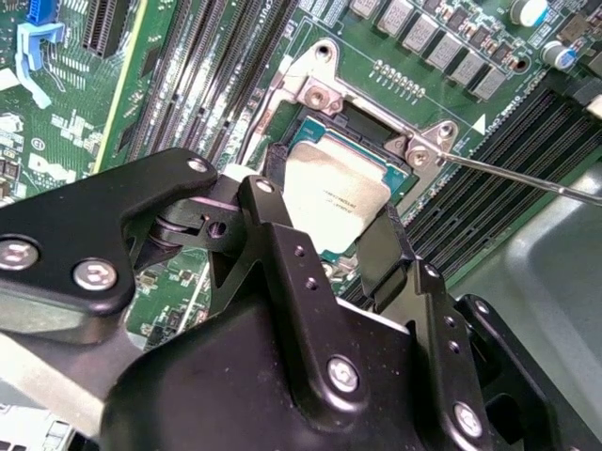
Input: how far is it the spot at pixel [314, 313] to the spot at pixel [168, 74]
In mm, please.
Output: 105 mm.
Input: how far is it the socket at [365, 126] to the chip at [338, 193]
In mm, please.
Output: 28 mm.
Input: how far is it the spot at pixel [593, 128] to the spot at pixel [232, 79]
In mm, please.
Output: 136 mm.
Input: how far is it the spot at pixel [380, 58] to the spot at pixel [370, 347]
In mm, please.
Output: 98 mm.
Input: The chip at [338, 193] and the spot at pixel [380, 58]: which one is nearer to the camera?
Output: The spot at pixel [380, 58].
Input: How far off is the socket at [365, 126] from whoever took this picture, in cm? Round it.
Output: 14 cm.
